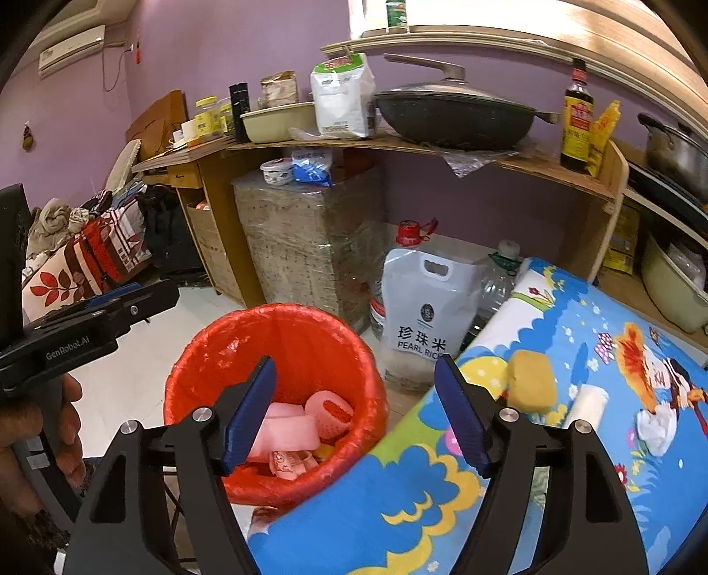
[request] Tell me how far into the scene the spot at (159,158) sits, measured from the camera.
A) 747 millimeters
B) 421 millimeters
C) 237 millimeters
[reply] A) 747 millimeters
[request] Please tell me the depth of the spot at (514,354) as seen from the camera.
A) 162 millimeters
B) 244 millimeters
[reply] B) 244 millimeters
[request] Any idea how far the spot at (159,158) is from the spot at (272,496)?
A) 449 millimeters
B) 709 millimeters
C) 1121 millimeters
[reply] C) 1121 millimeters
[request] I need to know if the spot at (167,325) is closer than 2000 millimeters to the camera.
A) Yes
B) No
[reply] A) Yes
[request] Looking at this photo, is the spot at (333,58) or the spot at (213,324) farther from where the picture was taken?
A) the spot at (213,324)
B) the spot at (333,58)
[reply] B) the spot at (333,58)
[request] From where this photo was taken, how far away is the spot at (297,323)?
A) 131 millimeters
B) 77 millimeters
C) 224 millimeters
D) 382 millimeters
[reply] D) 382 millimeters
